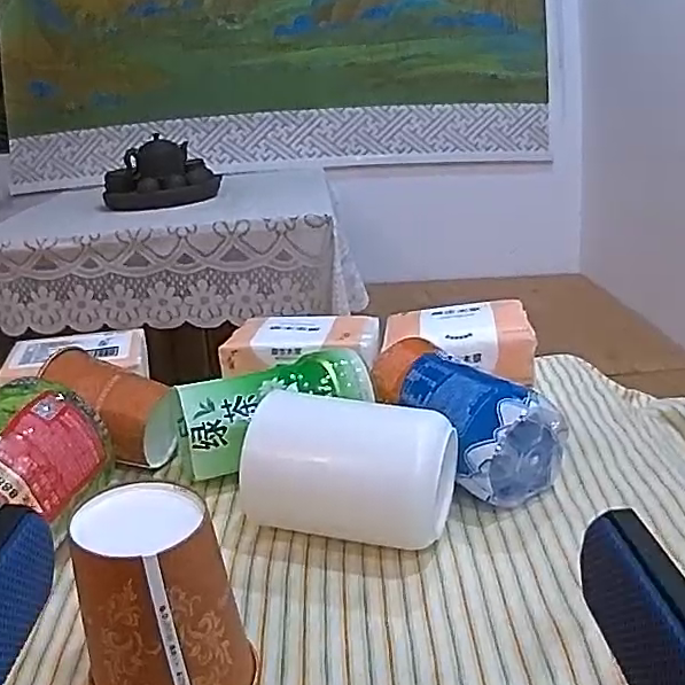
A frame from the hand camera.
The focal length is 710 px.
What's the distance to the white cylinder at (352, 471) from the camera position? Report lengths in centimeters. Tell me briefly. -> Somewhere near 33.0 centimeters.
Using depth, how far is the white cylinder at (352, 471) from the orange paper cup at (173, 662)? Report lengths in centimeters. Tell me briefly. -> Approximately 13.1 centimeters.
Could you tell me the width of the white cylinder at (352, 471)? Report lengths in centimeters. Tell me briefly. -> About 6.9 centimeters, judging by the image.
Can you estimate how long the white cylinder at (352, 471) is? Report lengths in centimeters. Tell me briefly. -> Maybe 10.5 centimeters.
